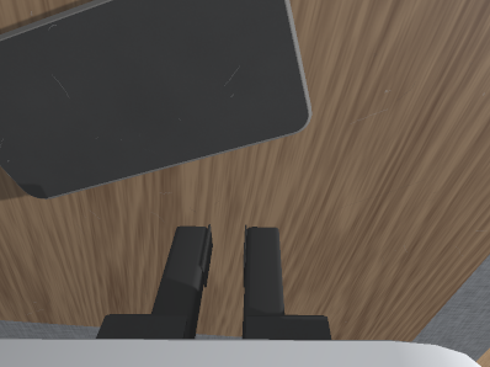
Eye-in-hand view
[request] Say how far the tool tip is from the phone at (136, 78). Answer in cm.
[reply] 7.9
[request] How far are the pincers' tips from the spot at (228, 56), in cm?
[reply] 7.3
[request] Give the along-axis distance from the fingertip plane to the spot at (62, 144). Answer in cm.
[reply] 5.4
